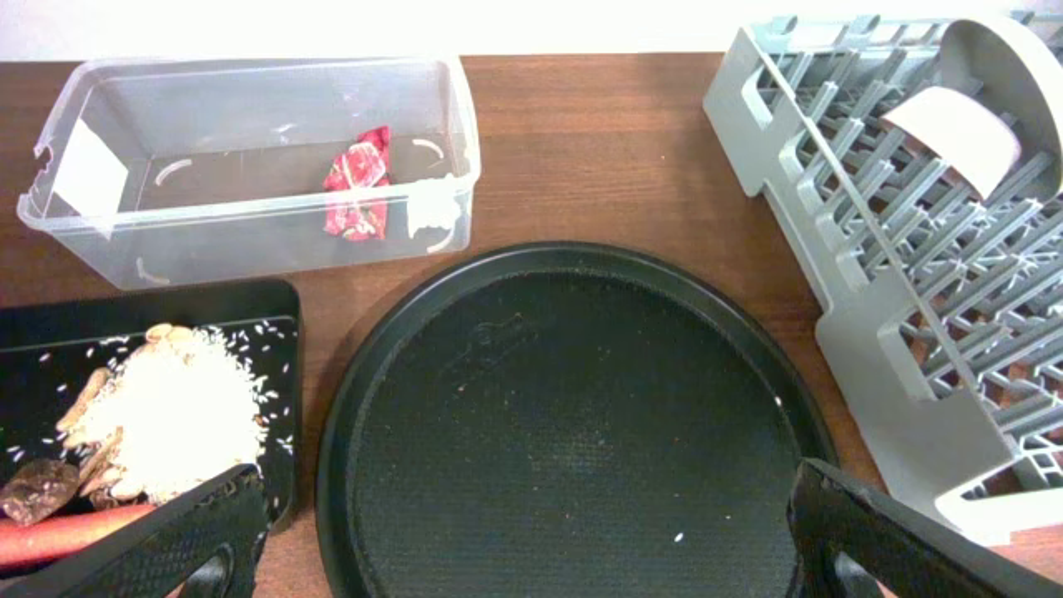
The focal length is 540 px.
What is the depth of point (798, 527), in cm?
9.4
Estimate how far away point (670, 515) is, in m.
0.37
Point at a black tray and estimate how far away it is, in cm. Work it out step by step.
Pixel: (573, 429)
Endpoints: (328, 419), (819, 419)
Size in the image = 819 − 328 = 491 px
True size ≈ 35.8 cm
Distance = focal length × true size ÷ size in the image = 540 × 35.8 ÷ 491 = 39.4 cm
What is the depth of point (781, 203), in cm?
49.3
